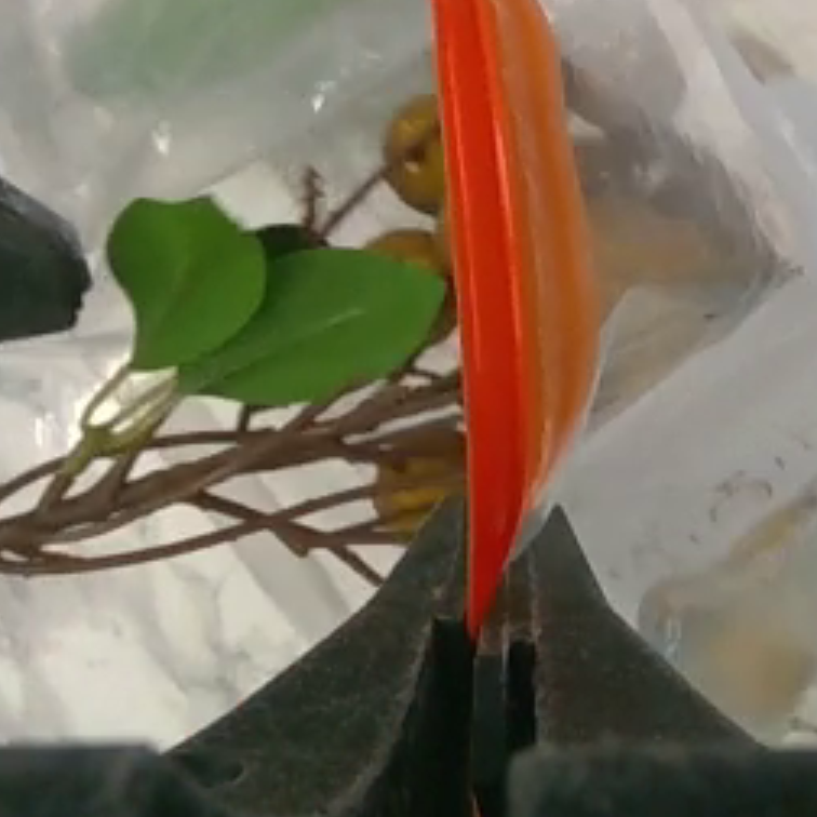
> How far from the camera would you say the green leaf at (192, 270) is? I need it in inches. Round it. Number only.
5
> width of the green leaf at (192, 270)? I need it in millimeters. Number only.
16
